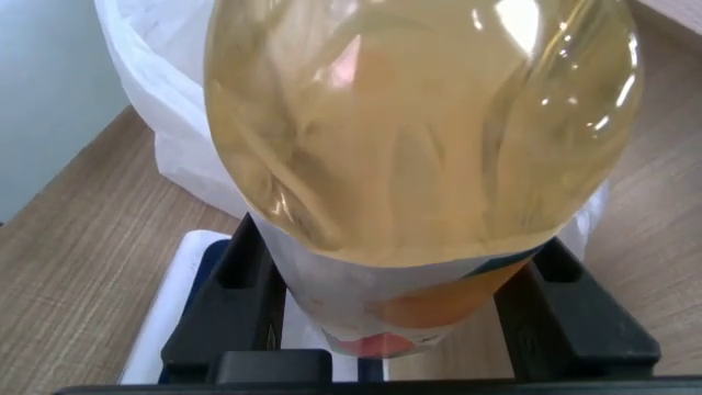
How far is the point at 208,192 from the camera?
0.219 meters

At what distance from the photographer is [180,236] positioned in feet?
0.666

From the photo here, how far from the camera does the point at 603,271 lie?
13.64 inches

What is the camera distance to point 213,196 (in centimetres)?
22.0

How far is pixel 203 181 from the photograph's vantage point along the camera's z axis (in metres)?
0.213

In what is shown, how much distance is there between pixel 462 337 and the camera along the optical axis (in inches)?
10.43

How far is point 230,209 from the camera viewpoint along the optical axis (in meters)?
0.229
